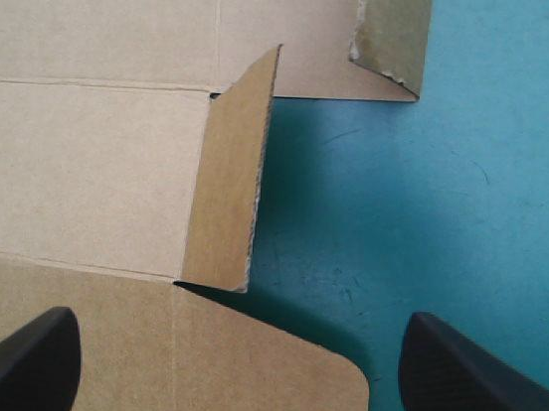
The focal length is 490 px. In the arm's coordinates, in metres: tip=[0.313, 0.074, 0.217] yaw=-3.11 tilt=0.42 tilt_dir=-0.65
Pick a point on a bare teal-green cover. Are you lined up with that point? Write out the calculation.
Bare teal-green cover: pixel (436, 198)
Where the gripper would land: (325, 255)
Gap right in the image ~ 0.050 m
Gap up in the image ~ 0.031 m
Image right, in the arm's axes = (cos(yaw), sin(yaw)) = (cos(-3.11), sin(-3.11)) = (-1.000, -0.032)
Image up, in the arm's axes = (-sin(yaw), cos(yaw)) = (0.032, -1.000)
Move = gap right * image right + gap up * image up = 0.050 * (-1.000, -0.032) + 0.031 * (0.032, -1.000) = (-0.049, -0.033) m
Goal = tip + move = (0.313, 0.074) + (-0.049, -0.033) = (0.264, 0.041) m
Length of the move = sqrt((-0.049)**2 + (-0.033)**2) = 0.059 m
Lined up (within 0.02 m)? 0.059 >= 0.02, so no
